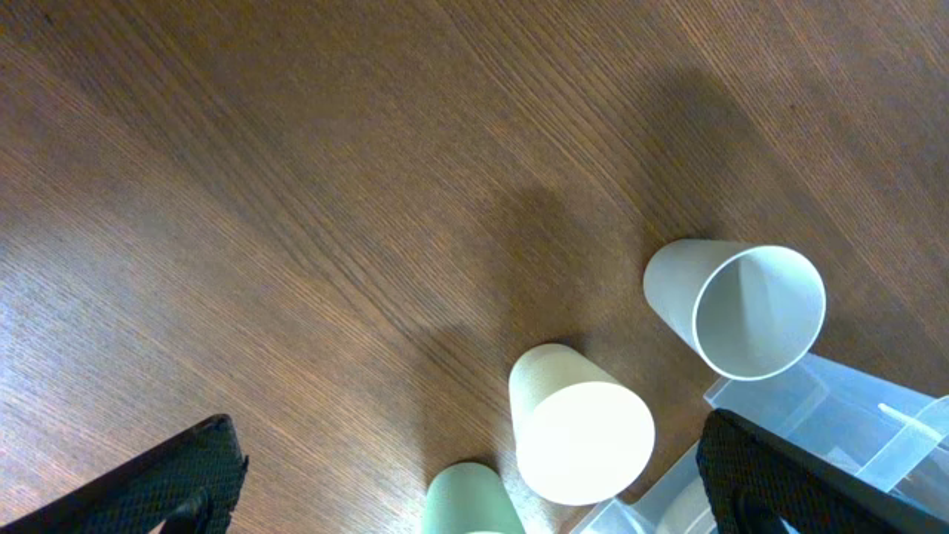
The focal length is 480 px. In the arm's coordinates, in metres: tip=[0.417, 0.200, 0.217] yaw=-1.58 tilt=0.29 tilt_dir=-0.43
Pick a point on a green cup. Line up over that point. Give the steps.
Green cup: pixel (469, 506)
Where the gripper would land: (433, 252)
Gap right in the image ≈ 0.018 m
Gap up in the image ≈ -0.150 m
Image right, in the arm's axes = (cos(yaw), sin(yaw)) = (cos(-1.58), sin(-1.58)) = (-0.009, -1.000)
Image up, in the arm's axes = (-sin(yaw), cos(yaw)) = (1.000, -0.009)
Move = gap right × image right + gap up × image up = 0.018 × (-0.009, -1.000) + (-0.150) × (1.000, -0.009) = (-0.150, -0.017) m
Target = tip + move = (0.417, 0.200) + (-0.150, -0.017) = (0.267, 0.183) m
Distance to move = √((-0.150)² + (-0.017)²) = 0.151 m
Lined up to begin with (within 0.02 m)? 0.151 ≥ 0.02, so no
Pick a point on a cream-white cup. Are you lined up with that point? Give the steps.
Cream-white cup: pixel (736, 294)
Where the gripper would land: (433, 252)
Gap right in the image ≈ 0.200 m
Gap up in the image ≈ -0.026 m
Image right, in the arm's axes = (cos(yaw), sin(yaw)) = (cos(-1.58), sin(-1.58)) = (-0.009, -1.000)
Image up, in the arm's axes = (-sin(yaw), cos(yaw)) = (1.000, -0.009)
Move = gap right × image right + gap up × image up = 0.200 × (-0.009, -1.000) + (-0.026) × (1.000, -0.009) = (-0.028, -0.200) m
Target = tip + move = (0.417, 0.200) + (-0.028, -0.200) = (0.389, 0.000) m
Distance to move = √((-0.028)² + (-0.200)²) = 0.202 m
Lined up (within 0.02 m)? 0.202 ≥ 0.02, so no
